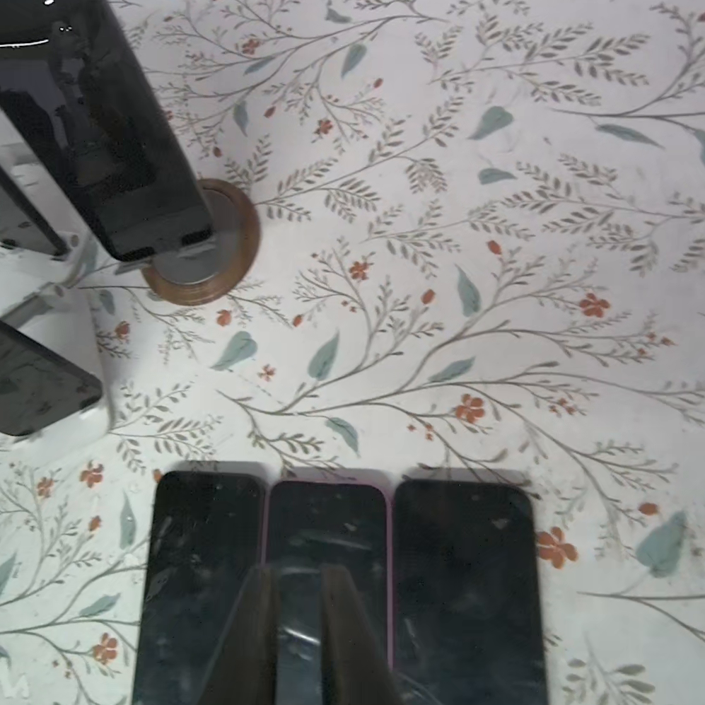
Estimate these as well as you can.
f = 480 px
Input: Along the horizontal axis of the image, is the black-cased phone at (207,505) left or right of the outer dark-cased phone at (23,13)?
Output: Right.
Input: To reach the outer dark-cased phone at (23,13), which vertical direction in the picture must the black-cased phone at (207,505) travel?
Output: Up.
